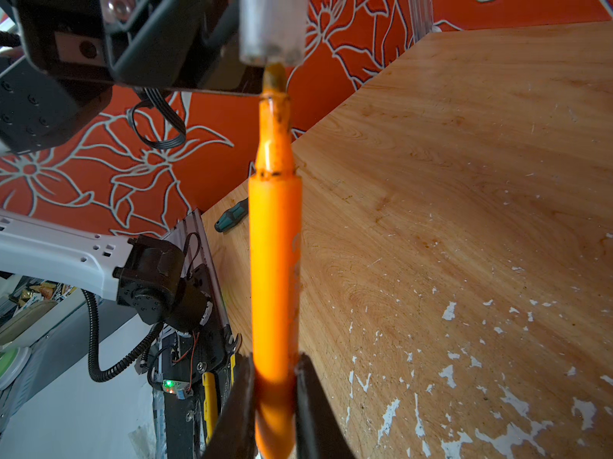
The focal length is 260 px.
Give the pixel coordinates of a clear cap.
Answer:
[272, 31]

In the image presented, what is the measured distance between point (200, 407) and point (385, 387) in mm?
223

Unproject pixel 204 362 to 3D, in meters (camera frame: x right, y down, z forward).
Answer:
(-0.140, 0.170, 0.342)

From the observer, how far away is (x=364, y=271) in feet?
1.12

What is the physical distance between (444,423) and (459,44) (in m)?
0.65

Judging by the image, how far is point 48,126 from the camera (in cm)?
15.7

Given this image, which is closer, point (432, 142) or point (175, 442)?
point (175, 442)

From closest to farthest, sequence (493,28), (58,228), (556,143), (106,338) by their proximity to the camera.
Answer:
1. (58,228)
2. (556,143)
3. (106,338)
4. (493,28)

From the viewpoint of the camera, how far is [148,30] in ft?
0.24

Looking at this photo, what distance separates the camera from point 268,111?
0.195ft

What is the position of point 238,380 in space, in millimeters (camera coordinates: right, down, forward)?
(-20, 40, 73)

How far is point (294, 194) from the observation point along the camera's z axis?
0.205 feet

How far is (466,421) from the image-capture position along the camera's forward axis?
226 mm

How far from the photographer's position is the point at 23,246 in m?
0.25

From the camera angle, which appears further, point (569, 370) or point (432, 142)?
point (432, 142)

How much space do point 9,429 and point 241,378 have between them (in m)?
0.72

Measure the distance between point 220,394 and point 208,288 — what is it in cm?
16.7

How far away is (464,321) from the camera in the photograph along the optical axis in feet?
0.88
